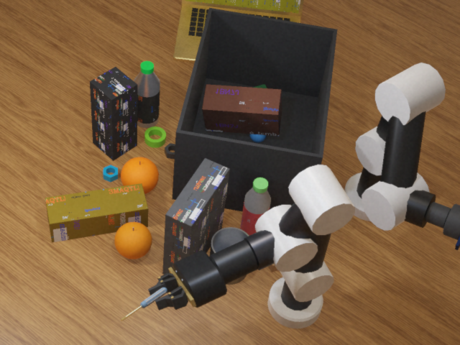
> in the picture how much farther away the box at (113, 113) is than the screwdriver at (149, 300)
35 cm
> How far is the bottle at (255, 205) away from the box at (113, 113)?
37 cm
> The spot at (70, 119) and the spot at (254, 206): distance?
54 cm
